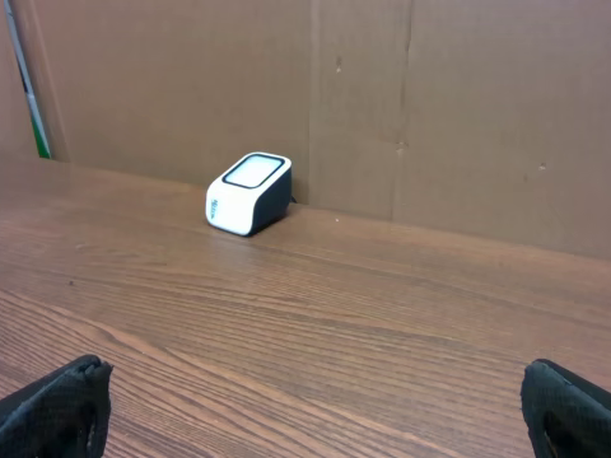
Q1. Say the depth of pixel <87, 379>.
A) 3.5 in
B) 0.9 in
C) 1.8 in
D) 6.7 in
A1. A

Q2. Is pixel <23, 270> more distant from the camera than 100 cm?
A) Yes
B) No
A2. B

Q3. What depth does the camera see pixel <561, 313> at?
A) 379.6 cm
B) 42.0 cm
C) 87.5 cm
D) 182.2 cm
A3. B

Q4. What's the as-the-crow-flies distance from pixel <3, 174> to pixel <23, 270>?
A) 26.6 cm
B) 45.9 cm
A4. B

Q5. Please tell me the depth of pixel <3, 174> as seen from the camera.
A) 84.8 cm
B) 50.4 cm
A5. A

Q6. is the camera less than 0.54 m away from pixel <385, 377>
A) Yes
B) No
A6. A

